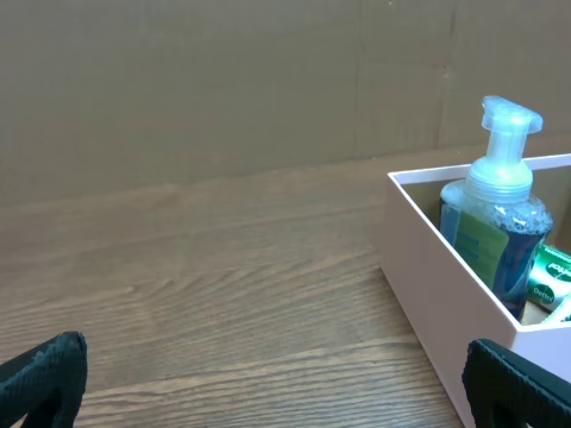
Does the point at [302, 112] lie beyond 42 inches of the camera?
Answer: No
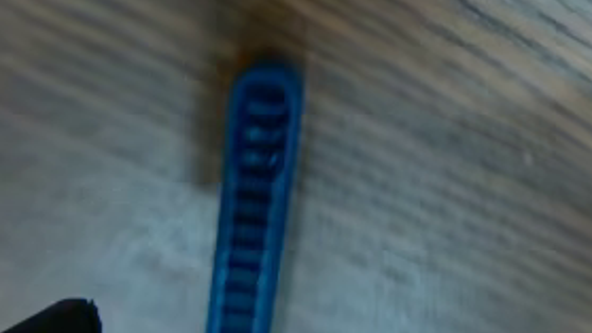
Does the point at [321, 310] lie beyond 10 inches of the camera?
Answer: No
